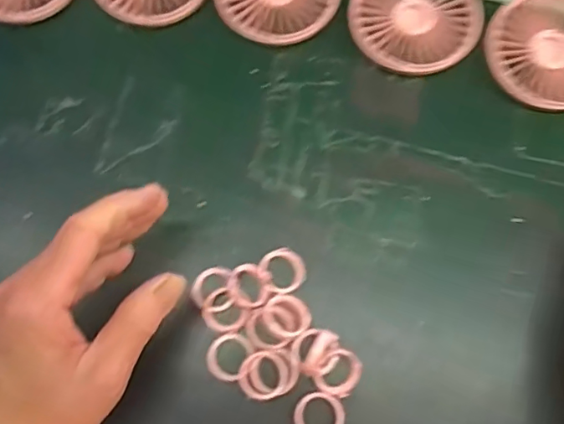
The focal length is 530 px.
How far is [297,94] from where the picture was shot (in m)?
0.382

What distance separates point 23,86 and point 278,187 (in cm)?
19.5

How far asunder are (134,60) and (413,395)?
0.976ft

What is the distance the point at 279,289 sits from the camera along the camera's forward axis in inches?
13.24

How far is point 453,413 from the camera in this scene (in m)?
0.339

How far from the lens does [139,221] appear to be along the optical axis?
11.24 inches

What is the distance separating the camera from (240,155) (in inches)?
14.41

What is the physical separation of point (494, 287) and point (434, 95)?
5.37 inches

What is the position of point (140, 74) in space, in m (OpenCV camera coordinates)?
(-0.102, -0.099, 0.378)

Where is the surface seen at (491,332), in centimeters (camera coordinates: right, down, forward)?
(13.2, 7.5, 34.2)

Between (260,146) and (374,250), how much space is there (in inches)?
4.14

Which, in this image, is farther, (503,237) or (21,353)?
(503,237)

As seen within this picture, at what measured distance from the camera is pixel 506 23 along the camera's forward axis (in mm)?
380

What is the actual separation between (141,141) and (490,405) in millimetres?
285

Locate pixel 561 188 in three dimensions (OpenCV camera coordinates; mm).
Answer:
(189, -16, 368)

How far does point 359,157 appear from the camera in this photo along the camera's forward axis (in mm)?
370

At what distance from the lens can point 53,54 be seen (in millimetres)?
379

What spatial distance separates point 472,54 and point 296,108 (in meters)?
0.129

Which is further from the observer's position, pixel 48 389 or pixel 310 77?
pixel 310 77

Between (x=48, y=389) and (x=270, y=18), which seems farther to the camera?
(x=270, y=18)

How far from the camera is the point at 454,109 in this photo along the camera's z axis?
374 millimetres
